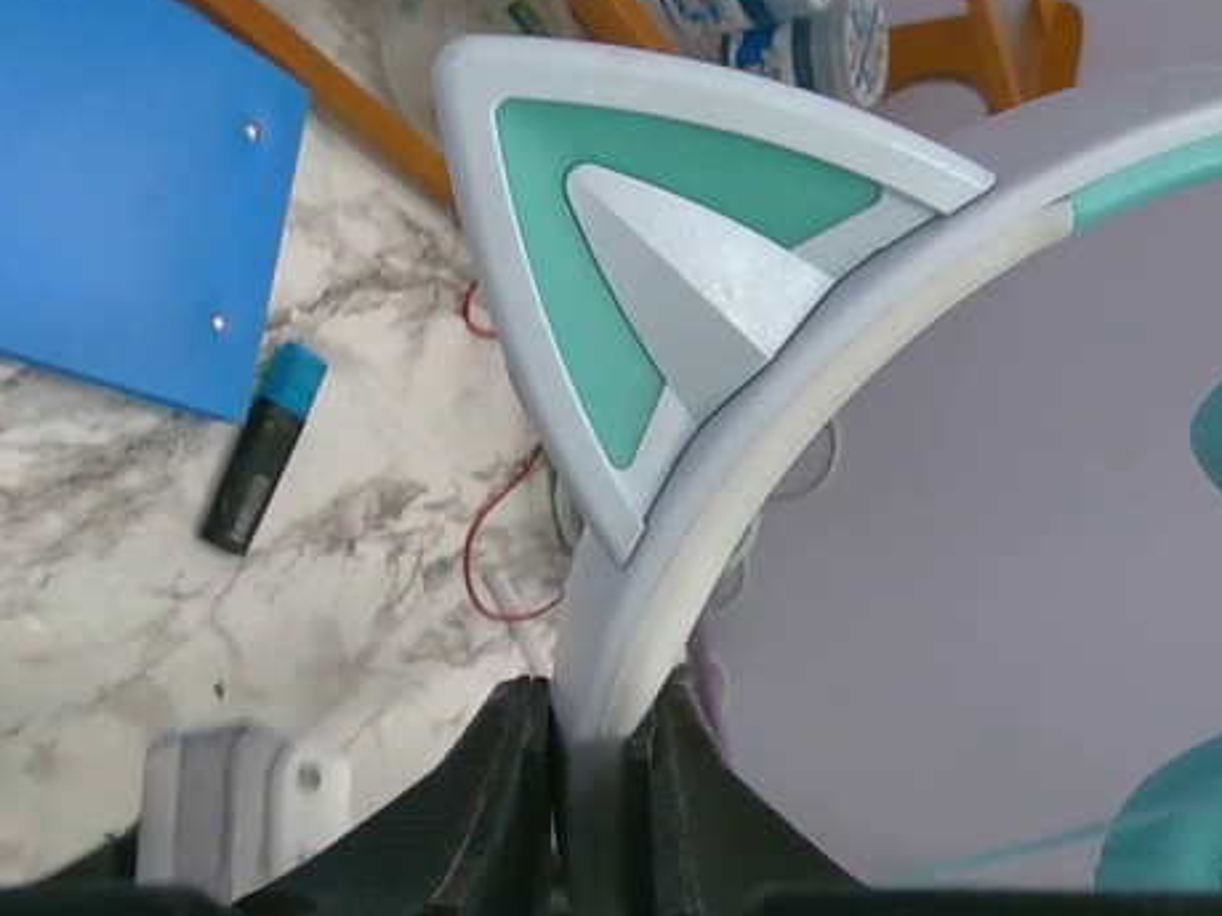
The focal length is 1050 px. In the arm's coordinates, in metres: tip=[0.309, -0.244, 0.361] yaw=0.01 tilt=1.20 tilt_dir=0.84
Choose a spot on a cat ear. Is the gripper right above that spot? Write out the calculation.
Cat ear: at (664, 209)
Spot straight below the gripper: left of the image
Gap right in the image: about -0.027 m, after correcting for the viewing angle (in raw pixels, the point is right of the landing spot)
Gap up in the image: about 0.059 m
Image right, in the arm's axes = (cos(yaw), sin(yaw)) = (cos(0.01), sin(0.01)) = (1.000, 0.010)
Image up, in the arm's axes = (-sin(yaw), cos(yaw)) = (-0.010, 1.000)
Move = gap right * image right + gap up * image up = -0.027 * (1.000, 0.010) + 0.059 * (-0.010, 1.000) = (-0.028, 0.059) m
New position = tip + move = (0.309, -0.244) + (-0.028, 0.059) = (0.281, -0.185) m
Distance to move = sqrt((-0.028)^2 + 0.059^2) = 0.065 m
Lined up (within 0.02 m)? 0.065 >= 0.02, so no
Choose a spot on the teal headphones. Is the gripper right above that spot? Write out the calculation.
Teal headphones: at (709, 248)
Spot straight below the gripper: left of the image
Gap right in the image: about -0.024 m, after correcting for the viewing angle (in raw pixels, the point is right of the landing spot)
Gap up in the image: about 0.056 m
Image right, in the arm's axes = (cos(yaw), sin(yaw)) = (cos(0.01), sin(0.01)) = (1.000, 0.010)
Image up, in the arm's axes = (-sin(yaw), cos(yaw)) = (-0.010, 1.000)
Move = gap right * image right + gap up * image up = -0.024 * (1.000, 0.010) + 0.056 * (-0.010, 1.000) = (-0.025, 0.056) m
New position = tip + move = (0.309, -0.244) + (-0.025, 0.056) = (0.284, -0.188) m
Distance to move = sqrt((-0.025)^2 + 0.056^2) = 0.061 m
Lined up (within 0.02 m)? 0.061 >= 0.02, so no
